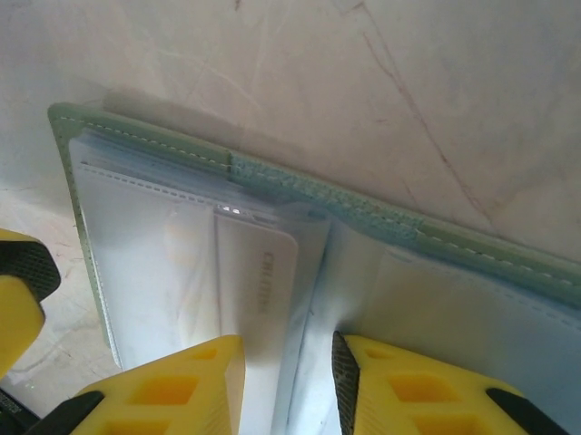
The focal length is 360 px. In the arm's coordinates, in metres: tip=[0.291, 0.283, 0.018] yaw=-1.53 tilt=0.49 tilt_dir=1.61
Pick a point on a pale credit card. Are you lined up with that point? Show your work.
Pale credit card: pixel (259, 280)
Going straight down, the gripper lands at: (294, 349)
Offset right in the image ≈ -0.008 m
Offset up in the image ≈ 0.022 m
Image right, in the arm's axes = (cos(yaw), sin(yaw)) = (cos(-1.53), sin(-1.53)) = (0.041, -0.999)
Image up, in the arm's axes = (-sin(yaw), cos(yaw)) = (0.999, 0.041)
Move = offset right × image right + offset up × image up = -0.008 × (0.041, -0.999) + 0.022 × (0.999, 0.041) = (0.022, 0.009) m
Target = tip + move = (0.291, 0.283) + (0.022, 0.009) = (0.313, 0.292) m
Distance to move = √(0.022² + 0.009²) = 0.024 m
Lined up (within 0.02 m)? 0.024 ≥ 0.02, so no
